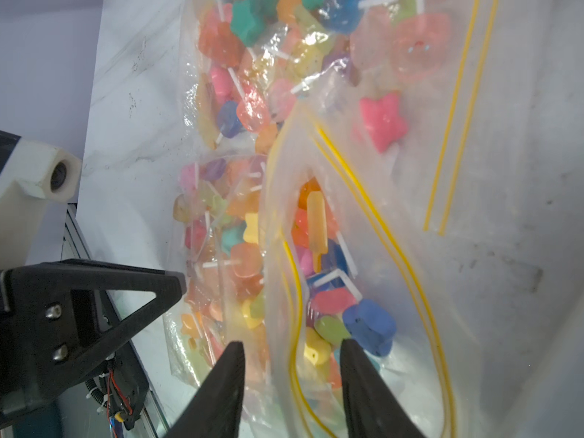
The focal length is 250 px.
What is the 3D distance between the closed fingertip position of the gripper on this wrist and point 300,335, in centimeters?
2.7

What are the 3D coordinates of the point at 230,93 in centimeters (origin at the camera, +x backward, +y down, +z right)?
(-16.4, -7.9, -4.2)

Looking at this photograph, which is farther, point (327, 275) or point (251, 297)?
point (251, 297)

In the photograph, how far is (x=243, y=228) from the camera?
0.502 ft

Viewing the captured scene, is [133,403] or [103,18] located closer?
[133,403]

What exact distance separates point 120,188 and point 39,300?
0.741ft

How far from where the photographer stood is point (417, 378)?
0.11 m

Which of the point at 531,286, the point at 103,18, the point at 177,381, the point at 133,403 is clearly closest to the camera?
the point at 531,286

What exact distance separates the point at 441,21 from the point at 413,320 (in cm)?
11.5

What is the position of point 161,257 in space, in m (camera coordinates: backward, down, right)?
(-0.250, 0.037, -0.134)

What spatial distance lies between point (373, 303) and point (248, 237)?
0.252 feet

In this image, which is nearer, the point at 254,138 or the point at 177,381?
the point at 254,138

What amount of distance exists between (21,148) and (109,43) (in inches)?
11.87

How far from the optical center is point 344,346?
9.0cm

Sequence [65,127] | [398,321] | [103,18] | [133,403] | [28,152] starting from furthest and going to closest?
[65,127] > [103,18] > [133,403] > [28,152] > [398,321]

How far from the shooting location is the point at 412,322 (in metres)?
0.11

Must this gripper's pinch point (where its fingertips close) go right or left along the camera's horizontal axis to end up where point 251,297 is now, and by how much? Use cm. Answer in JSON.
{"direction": "left", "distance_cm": 2.3}

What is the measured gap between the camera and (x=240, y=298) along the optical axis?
0.503 feet

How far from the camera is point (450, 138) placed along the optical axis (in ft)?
0.33

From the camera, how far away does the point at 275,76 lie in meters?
0.14

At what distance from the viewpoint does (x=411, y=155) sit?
0.11 meters

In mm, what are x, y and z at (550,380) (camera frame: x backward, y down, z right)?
(-82, 49, 84)

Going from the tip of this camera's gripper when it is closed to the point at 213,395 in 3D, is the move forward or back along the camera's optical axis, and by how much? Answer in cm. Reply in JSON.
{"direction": "back", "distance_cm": 2.8}

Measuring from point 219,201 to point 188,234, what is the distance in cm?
5.4

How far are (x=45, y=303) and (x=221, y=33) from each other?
18.0cm

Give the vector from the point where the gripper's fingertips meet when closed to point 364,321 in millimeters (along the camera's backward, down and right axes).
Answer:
(-18, -5, 34)

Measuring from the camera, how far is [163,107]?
0.24m
